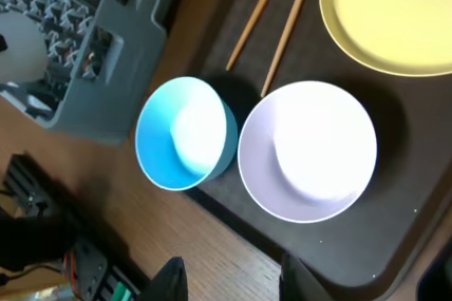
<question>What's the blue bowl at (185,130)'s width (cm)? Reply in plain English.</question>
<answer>To grasp the blue bowl at (185,130), the gripper must open about 11.6 cm.</answer>
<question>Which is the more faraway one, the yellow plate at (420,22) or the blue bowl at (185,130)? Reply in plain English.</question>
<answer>Out of the yellow plate at (420,22) and the blue bowl at (185,130), the one further from the camera is the blue bowl.</answer>
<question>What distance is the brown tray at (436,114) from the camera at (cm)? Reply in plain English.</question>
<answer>The estimated depth of the brown tray at (436,114) from the camera is 27.8 cm.</answer>
